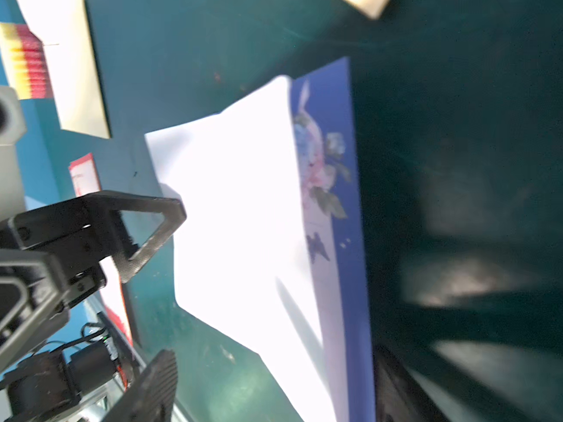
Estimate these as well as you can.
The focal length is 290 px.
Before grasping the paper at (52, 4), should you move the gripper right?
No
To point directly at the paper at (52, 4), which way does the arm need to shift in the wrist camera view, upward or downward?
Shift up.
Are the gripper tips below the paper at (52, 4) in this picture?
Yes.
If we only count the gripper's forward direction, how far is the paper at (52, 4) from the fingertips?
28.3 centimetres more.
